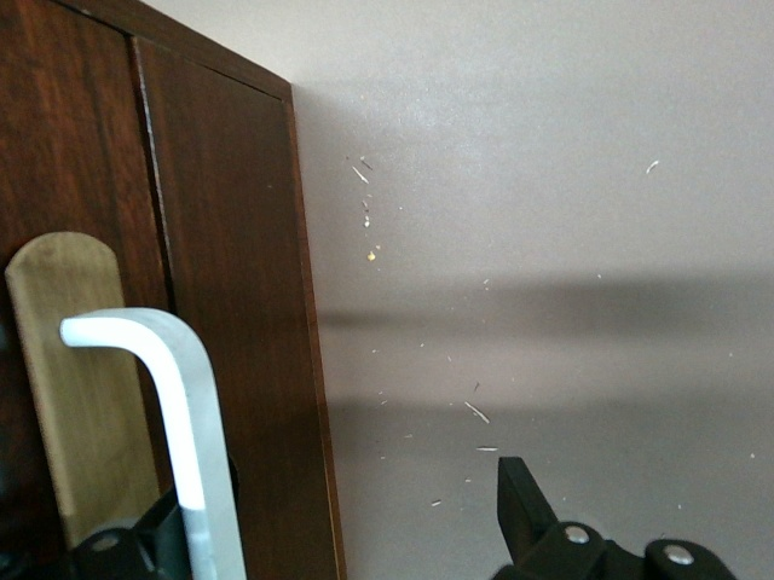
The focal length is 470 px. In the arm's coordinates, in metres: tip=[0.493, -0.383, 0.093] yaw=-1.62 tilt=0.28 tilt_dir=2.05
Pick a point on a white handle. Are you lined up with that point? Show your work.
White handle: at (154, 335)
Where the gripper would land: (417, 365)
Offset right in the picture ≈ -0.034 m
Offset up in the picture ≈ 0.063 m
Picture right, in the arm's axes = (cos(yaw), sin(yaw)) = (cos(-1.62), sin(-1.62)) = (-0.049, -0.999)
Picture up, in the arm's axes = (-sin(yaw), cos(yaw)) = (0.999, -0.049)
Move = offset right × picture right + offset up × picture up = -0.034 × (-0.049, -0.999) + 0.063 × (0.999, -0.049) = (0.065, 0.031) m
New position = tip + move = (0.493, -0.383) + (0.065, 0.031) = (0.558, -0.352) m
Distance to move = √(0.065² + 0.031²) = 0.072 m
Lined up (within 0.02 m)? 0.072 ≥ 0.02, so no
